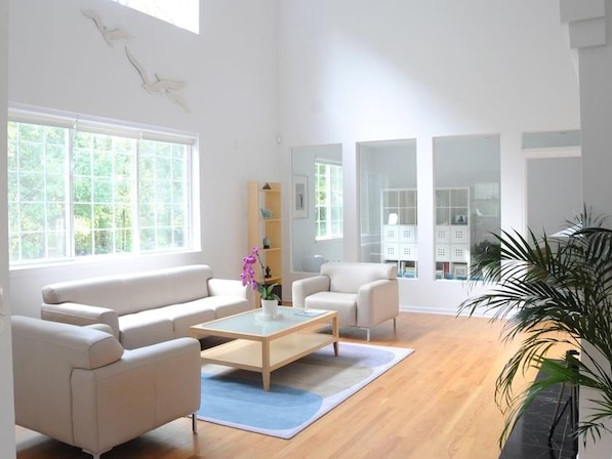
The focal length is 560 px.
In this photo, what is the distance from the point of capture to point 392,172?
8.02 meters

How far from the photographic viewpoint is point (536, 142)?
702 cm

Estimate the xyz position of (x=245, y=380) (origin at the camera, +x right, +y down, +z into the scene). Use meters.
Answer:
(-0.50, 1.26, 4.69)

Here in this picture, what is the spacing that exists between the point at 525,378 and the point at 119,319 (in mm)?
3594

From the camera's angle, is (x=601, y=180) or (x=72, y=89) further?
(x=72, y=89)

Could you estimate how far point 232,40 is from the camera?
7.81 metres

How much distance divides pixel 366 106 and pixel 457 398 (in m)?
4.81

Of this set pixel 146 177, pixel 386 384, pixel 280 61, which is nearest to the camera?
pixel 386 384

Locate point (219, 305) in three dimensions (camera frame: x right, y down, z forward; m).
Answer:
(-0.90, 0.80, 5.86)

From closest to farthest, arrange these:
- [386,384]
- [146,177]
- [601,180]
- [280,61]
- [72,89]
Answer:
[601,180] < [386,384] < [72,89] < [146,177] < [280,61]

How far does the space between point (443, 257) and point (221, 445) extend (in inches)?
195

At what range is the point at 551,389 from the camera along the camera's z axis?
4.33m

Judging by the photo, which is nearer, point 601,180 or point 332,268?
point 601,180

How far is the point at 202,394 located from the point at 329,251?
4.48 meters

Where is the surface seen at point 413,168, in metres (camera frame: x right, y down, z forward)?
(1.50, -0.85, 7.83)

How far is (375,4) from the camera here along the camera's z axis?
7882 millimetres

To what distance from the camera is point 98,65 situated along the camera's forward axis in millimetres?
5799

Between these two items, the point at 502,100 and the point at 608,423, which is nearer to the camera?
the point at 608,423

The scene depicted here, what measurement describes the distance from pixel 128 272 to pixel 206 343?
1.20 m

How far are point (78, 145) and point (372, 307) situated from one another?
3.47m

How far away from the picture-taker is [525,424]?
12.1ft

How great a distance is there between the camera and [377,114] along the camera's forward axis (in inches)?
311

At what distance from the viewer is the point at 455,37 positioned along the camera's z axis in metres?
7.35
